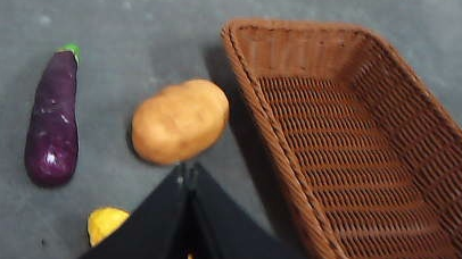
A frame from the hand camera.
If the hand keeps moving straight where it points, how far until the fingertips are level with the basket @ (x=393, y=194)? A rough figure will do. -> Around 11 in to go.
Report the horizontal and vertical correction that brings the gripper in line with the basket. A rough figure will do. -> Roughly 7 in right and 8 in down.
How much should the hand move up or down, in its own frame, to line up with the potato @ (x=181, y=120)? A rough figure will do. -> It's 4 in down in the gripper's frame.
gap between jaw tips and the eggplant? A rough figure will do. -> I'd put it at 11 in.
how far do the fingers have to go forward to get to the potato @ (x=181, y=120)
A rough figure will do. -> 10 in ahead.
